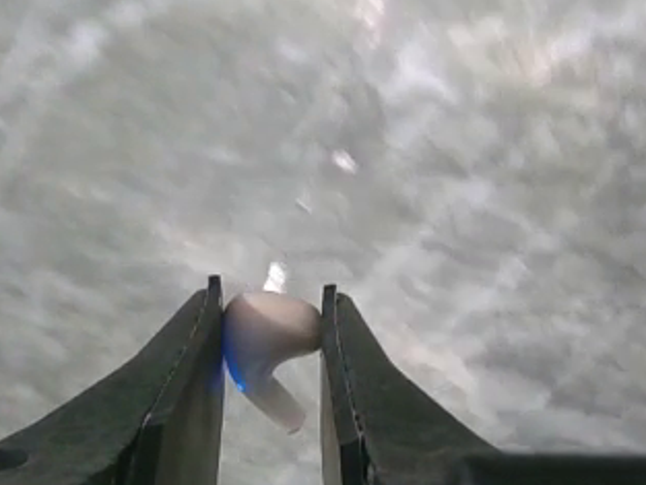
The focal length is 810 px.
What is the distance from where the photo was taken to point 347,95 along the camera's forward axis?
275 millimetres

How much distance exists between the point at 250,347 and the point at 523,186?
161 millimetres

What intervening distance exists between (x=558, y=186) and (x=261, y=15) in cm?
12.0

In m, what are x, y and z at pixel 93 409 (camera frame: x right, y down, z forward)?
(-0.026, 0.019, 0.090)

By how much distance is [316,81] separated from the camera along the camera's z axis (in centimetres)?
27.9

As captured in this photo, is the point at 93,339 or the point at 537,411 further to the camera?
the point at 93,339

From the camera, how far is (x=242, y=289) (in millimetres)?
295

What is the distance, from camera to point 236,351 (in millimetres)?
111

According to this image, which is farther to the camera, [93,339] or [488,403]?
[93,339]

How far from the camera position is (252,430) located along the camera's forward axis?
0.10 m

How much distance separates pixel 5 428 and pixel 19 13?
0.577 feet

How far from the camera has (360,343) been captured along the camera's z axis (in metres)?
0.12

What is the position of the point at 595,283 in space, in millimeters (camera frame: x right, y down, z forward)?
(81, 12, 245)

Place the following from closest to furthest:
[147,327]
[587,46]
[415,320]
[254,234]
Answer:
1. [587,46]
2. [415,320]
3. [254,234]
4. [147,327]

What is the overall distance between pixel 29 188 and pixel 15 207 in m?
0.01

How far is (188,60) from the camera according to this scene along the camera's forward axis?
11.80 inches

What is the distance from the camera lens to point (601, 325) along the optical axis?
24.6cm

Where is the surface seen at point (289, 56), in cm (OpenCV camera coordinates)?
(-1.2, -6.5, 28.2)

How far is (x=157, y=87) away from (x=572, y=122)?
15.2 centimetres

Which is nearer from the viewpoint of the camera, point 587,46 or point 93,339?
point 587,46

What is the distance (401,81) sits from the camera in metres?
0.27

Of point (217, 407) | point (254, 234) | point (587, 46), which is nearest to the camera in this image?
point (217, 407)

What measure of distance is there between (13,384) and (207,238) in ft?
0.38
